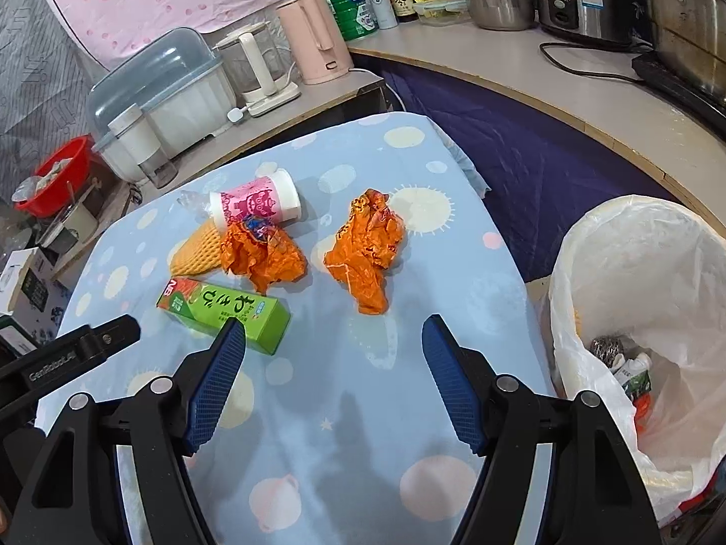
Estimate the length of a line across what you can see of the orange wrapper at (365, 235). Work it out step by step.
Actual span ≈ 8.9 cm
Opposite edges: (353, 295), (376, 190)
Span in pixels = sqrt((376 - 353)^2 + (295 - 190)^2) = 107 px
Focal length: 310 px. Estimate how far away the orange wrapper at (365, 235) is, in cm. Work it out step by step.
Distance = focal length * actual span / span in pixels = 310 * 8.9 / 107 = 25.8 cm
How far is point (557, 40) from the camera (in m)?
0.415
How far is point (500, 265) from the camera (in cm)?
22.8
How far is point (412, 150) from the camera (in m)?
0.356
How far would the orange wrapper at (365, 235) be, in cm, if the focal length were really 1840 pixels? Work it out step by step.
Distance = focal length * actual span / span in pixels = 1840 * 8.9 / 107 = 153.0 cm
